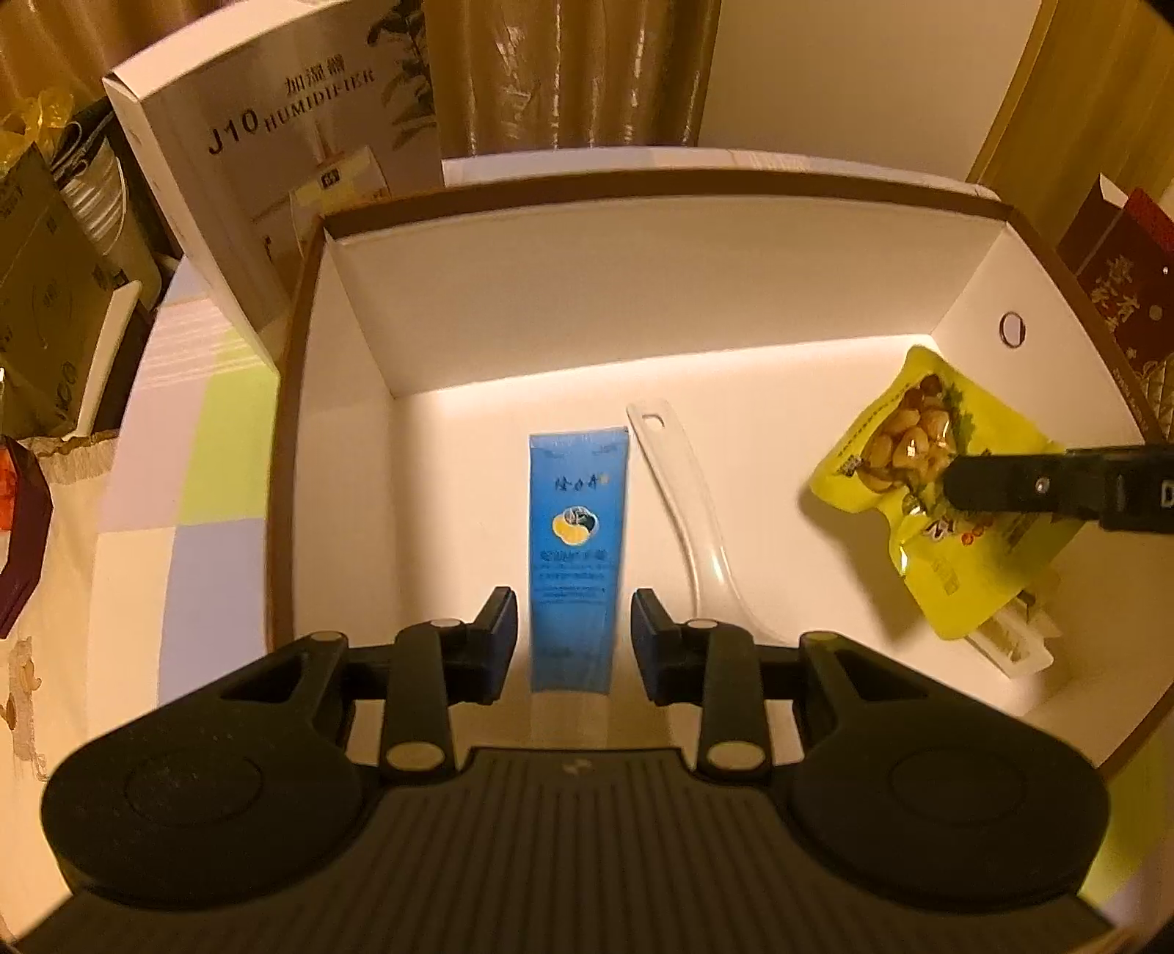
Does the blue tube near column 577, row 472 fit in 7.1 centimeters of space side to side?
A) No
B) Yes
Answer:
B)
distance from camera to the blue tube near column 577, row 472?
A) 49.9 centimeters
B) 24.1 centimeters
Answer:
B)
